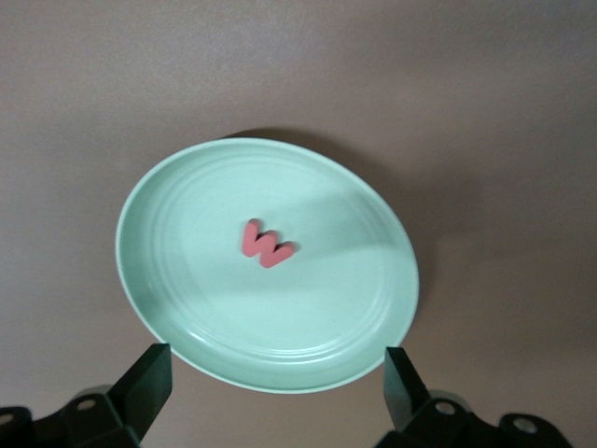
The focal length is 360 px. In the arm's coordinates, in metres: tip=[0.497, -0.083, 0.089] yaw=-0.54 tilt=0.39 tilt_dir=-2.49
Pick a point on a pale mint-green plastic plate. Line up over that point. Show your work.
Pale mint-green plastic plate: pixel (308, 324)
Spot straight below the gripper: (306, 260)
Gap right in the image ≈ 0.001 m
Gap up in the image ≈ -0.058 m
Image right, in the arm's axes = (cos(yaw), sin(yaw)) = (cos(-0.54), sin(-0.54)) = (0.858, -0.514)
Image up, in the arm's axes = (-sin(yaw), cos(yaw)) = (0.514, 0.858)
Move = gap right × image right + gap up × image up = 0.001 × (0.858, -0.514) + (-0.058) × (0.514, 0.858) = (-0.029, -0.050) m
Target = tip + move = (0.497, -0.083) + (-0.029, -0.050) = (0.468, -0.133) m
Length of the move = √((-0.029)² + (-0.050)²) = 0.058 m
Lined up to begin with (within 0.02 m)? 0.058 ≥ 0.02, so no
